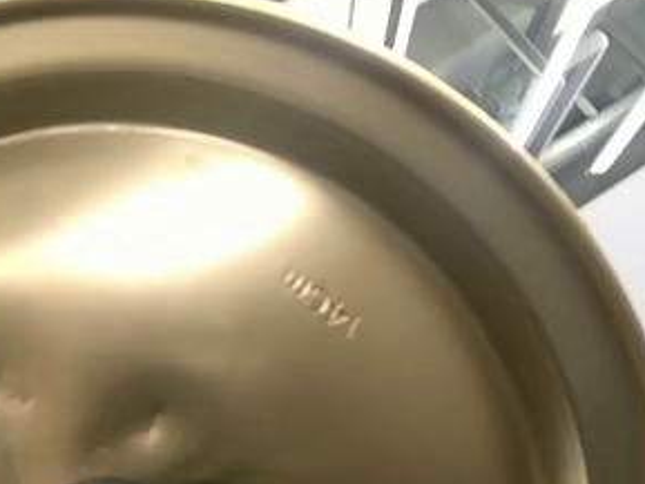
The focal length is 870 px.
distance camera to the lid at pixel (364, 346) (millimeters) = 145
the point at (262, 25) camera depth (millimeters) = 133
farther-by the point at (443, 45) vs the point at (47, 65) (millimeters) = 4194
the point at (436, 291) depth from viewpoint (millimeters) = 148
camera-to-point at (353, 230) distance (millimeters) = 146
